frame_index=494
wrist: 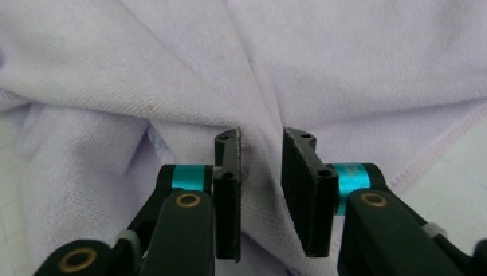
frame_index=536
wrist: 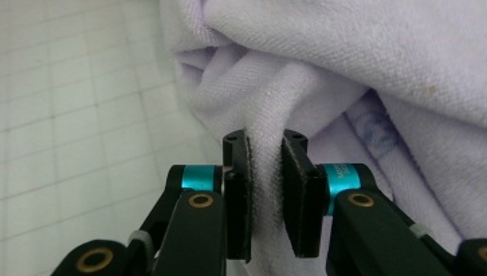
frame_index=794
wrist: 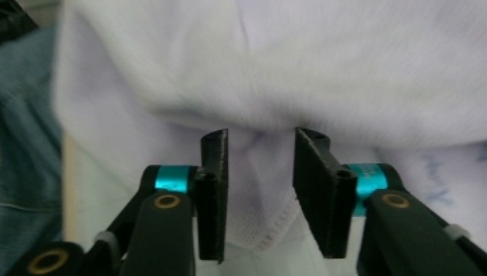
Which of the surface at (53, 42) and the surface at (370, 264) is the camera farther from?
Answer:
the surface at (53, 42)
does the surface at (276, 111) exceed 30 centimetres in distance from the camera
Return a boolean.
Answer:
false
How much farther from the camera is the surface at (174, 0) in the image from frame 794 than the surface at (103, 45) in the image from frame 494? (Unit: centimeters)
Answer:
3.0 centimetres
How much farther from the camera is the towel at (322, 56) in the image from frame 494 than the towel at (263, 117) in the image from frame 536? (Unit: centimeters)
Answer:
8.0 centimetres
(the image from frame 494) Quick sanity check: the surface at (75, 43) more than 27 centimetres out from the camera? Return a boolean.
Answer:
false
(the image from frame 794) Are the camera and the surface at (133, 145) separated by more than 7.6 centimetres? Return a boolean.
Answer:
true
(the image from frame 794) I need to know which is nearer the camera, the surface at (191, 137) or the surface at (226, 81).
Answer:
the surface at (226, 81)
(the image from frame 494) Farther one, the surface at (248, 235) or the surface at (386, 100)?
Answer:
the surface at (386, 100)
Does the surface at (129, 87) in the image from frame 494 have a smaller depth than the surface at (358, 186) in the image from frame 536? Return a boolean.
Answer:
false
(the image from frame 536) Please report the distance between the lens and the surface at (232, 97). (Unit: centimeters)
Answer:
about 12.2 centimetres
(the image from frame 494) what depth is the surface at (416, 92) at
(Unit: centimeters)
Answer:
about 15.6 centimetres
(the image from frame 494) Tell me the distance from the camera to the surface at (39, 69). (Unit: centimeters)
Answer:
about 13.7 centimetres
